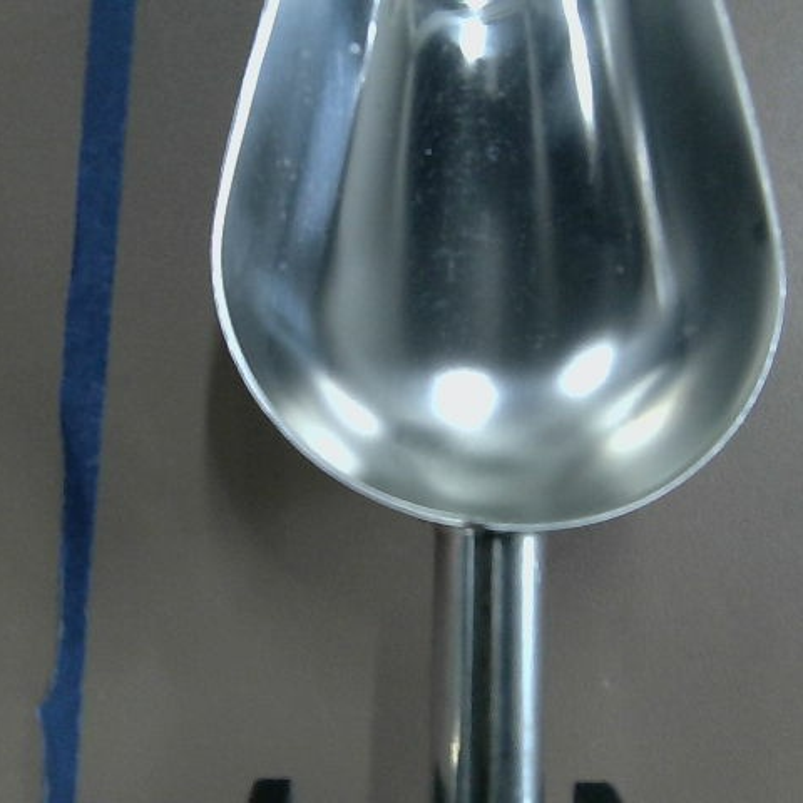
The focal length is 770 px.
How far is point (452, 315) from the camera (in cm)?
13.9
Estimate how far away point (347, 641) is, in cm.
17.4
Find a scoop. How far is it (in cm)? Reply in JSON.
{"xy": [499, 251], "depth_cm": 14.2}
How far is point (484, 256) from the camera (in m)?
0.142
